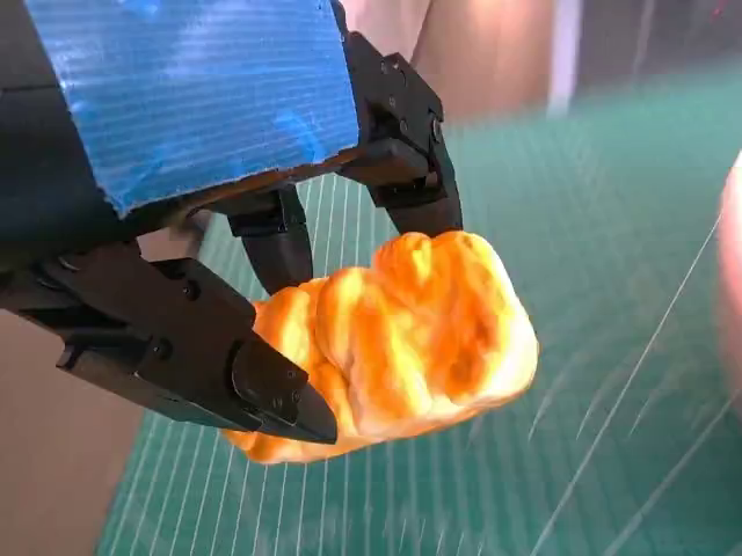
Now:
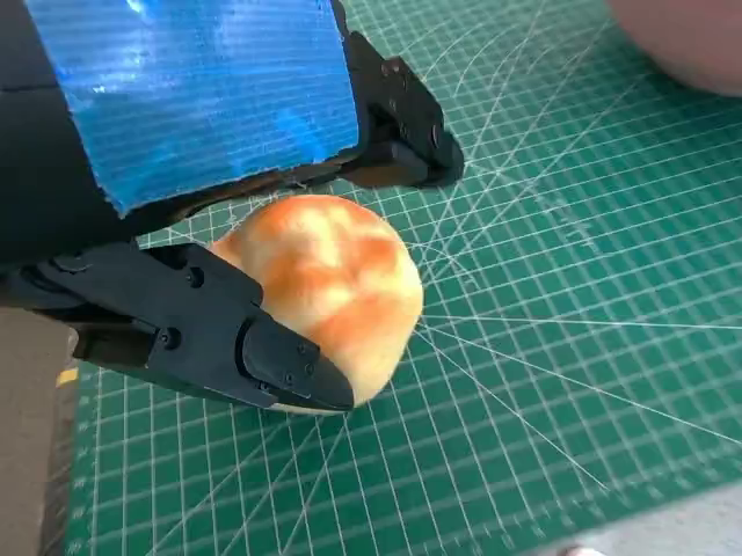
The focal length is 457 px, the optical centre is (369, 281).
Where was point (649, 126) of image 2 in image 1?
out of view
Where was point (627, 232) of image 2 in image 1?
out of view
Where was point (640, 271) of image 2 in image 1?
out of view
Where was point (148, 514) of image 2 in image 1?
out of view
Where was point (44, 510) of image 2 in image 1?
out of view
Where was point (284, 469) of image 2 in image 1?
out of view
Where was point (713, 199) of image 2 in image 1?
out of view
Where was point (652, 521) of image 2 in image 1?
out of view
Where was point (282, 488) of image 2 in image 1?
out of view
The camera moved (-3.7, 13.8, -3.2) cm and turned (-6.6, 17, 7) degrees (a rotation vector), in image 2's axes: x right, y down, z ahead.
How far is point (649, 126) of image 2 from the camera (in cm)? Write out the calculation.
Match in image 1: out of view, so can't triangulate
Depth by eye ~ 22.1 cm
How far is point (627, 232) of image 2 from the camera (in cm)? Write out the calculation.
Match in image 1: out of view, so can't triangulate
Depth by eye ~ 18.9 cm
